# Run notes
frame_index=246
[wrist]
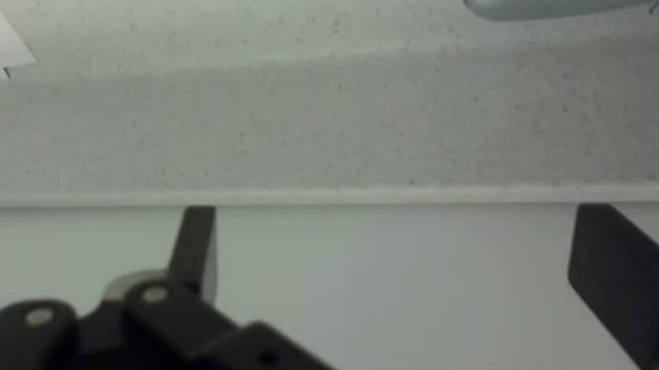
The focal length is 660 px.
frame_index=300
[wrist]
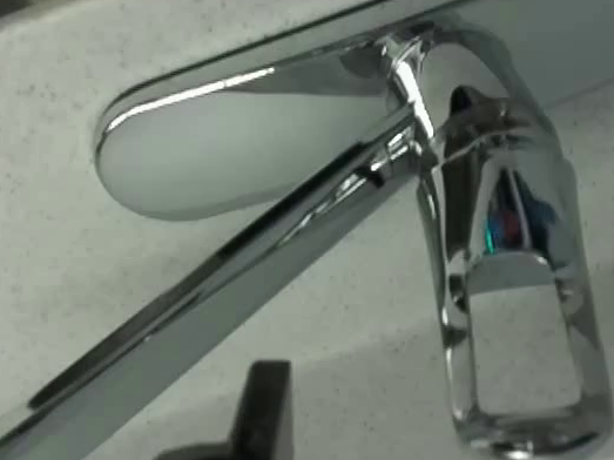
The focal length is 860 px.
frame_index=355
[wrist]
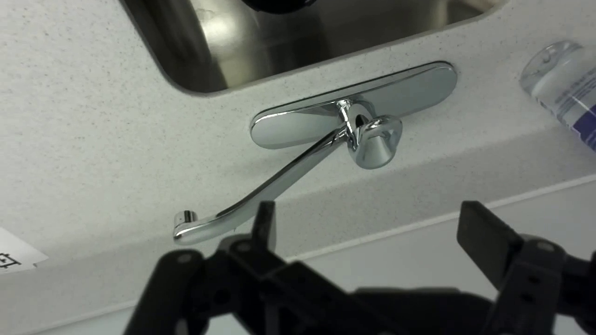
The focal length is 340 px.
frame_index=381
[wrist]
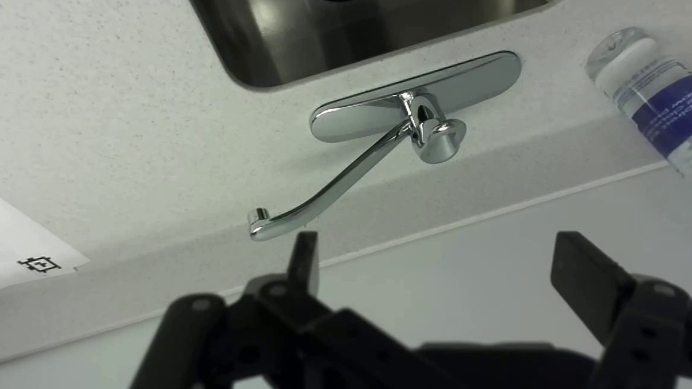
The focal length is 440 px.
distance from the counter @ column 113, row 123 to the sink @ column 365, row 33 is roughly thirty centimetres
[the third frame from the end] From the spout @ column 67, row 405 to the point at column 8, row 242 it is thirteen centimetres.
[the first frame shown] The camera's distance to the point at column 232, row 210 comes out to thirty-six centimetres.
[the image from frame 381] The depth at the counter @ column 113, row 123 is forty-six centimetres.
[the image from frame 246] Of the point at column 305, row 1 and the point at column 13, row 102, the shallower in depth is the point at column 305, row 1.
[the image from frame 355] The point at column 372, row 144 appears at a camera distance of thirty-four centimetres.
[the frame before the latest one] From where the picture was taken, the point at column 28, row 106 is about thirty-five centimetres away.
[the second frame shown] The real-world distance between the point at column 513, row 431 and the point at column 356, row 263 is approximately twenty-one centimetres.
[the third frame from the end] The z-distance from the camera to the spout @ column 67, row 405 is twenty-two centimetres.
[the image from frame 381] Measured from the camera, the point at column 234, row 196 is fifty-nine centimetres away.
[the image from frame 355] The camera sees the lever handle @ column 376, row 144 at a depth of thirty-four centimetres.
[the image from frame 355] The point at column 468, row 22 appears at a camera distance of thirty-seven centimetres.
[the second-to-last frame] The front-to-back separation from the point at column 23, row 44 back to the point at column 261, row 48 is seventeen centimetres.
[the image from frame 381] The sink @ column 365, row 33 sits fifty-two centimetres from the camera.
